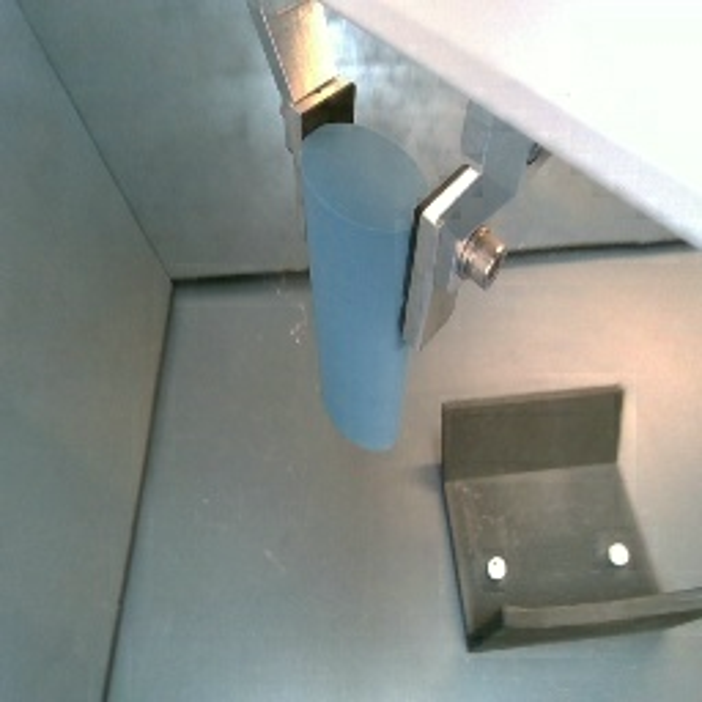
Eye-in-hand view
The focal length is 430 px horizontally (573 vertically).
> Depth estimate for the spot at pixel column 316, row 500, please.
29 cm.
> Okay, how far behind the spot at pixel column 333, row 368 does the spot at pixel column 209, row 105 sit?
16 cm.
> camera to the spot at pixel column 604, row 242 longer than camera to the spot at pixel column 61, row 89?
Yes.
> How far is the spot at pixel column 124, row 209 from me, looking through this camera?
34 cm.
